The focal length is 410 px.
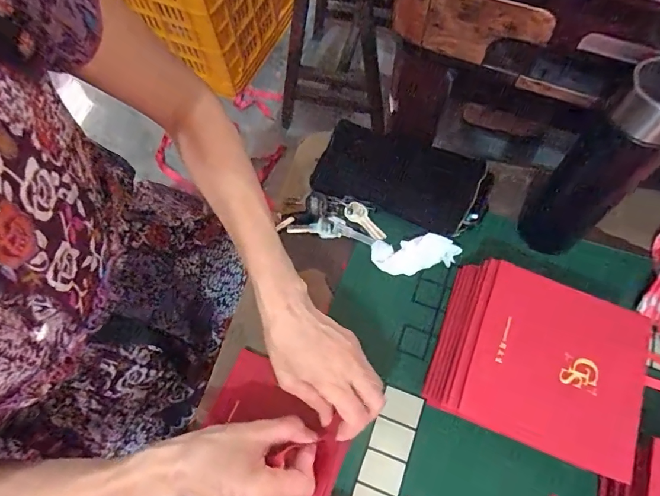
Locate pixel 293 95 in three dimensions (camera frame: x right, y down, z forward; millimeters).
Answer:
(-96, -399, 1067)

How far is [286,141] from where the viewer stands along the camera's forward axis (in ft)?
3.803

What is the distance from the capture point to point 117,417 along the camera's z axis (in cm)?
46.0

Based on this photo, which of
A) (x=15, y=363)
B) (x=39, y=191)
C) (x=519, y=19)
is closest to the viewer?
(x=39, y=191)

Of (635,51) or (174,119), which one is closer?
(635,51)

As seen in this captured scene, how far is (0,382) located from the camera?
0.288m

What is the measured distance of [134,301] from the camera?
0.440 meters

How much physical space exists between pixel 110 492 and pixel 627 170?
0.532 metres

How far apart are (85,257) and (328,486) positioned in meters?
0.284

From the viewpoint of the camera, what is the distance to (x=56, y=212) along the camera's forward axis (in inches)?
10.88

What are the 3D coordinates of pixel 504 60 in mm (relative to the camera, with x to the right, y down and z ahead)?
(158, -169, 367)

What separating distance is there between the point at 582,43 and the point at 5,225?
0.428m

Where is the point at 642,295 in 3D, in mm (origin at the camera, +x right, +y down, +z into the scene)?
(333, 50, 433)

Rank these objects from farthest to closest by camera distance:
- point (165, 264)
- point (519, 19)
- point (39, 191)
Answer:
1. point (165, 264)
2. point (519, 19)
3. point (39, 191)

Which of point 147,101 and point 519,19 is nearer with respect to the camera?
point 519,19

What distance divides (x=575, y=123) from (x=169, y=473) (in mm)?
470

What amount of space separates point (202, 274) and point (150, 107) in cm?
23.5

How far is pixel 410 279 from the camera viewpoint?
1.491 feet

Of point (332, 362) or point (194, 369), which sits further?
point (194, 369)

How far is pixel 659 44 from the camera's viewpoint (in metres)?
0.294

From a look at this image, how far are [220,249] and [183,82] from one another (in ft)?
0.813

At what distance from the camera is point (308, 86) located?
1.021 m

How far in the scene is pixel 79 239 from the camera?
30.4 cm
